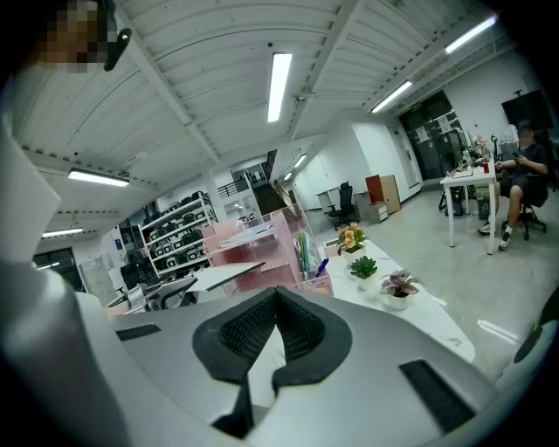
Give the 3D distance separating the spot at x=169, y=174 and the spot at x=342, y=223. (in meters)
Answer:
4.844 m
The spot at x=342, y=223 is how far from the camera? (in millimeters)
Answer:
3407 mm
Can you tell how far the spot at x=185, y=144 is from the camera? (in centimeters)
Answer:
210.4 cm
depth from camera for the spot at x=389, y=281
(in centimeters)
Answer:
22.4 cm
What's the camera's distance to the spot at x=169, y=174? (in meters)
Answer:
2.744 m
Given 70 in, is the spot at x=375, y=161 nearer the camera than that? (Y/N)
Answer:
N
